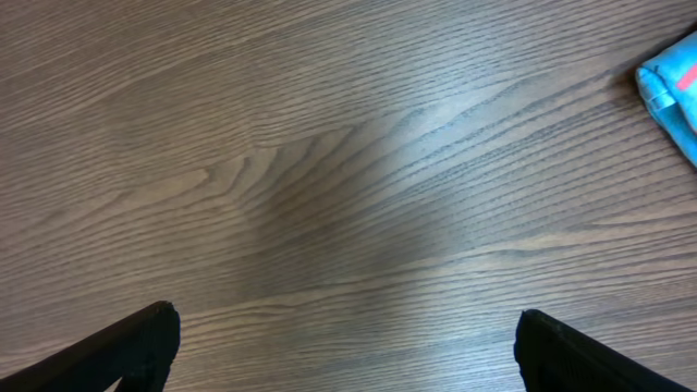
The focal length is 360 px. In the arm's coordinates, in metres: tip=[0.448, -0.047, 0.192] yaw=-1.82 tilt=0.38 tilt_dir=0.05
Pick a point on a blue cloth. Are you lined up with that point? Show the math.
Blue cloth: pixel (667, 74)
Where the gripper would land: (376, 215)
Error right in the picture ≈ 0.189 m
Error up in the picture ≈ 0.103 m
Picture right, in the arm's axes = (cos(yaw), sin(yaw)) = (cos(-1.82), sin(-1.82)) = (-0.247, -0.969)
Picture up, in the arm's axes = (-sin(yaw), cos(yaw)) = (0.969, -0.247)
Move = error right × picture right + error up × picture up = 0.189 × (-0.247, -0.969) + 0.103 × (0.969, -0.247) = (0.053, -0.209) m
New position = tip + move = (0.448, -0.047) + (0.053, -0.209) = (0.501, -0.256) m
Length of the move = √(0.053² + (-0.209)²) = 0.216 m
Lined up (within 0.02 m)? 0.216 ≥ 0.02, so no
